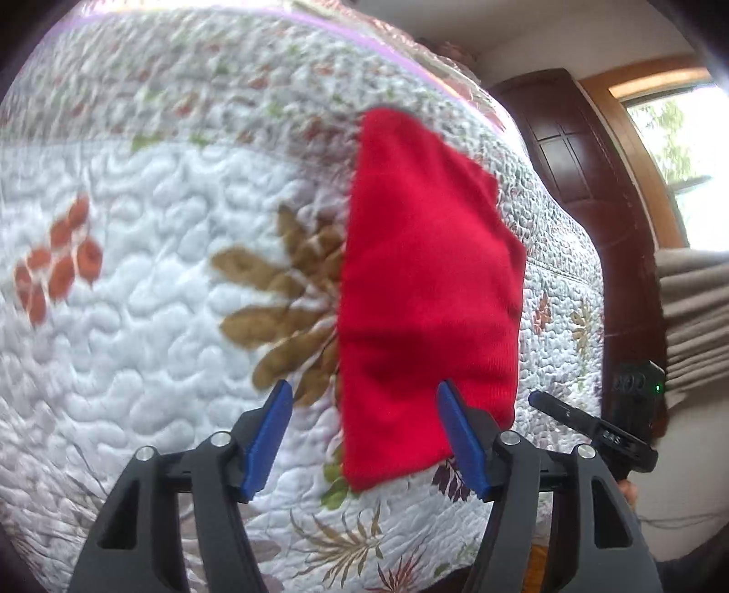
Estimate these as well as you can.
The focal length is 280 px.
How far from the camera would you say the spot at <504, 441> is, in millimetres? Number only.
73
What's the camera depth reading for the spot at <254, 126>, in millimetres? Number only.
155
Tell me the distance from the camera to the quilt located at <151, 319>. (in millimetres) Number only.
122
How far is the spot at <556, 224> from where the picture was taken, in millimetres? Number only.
464
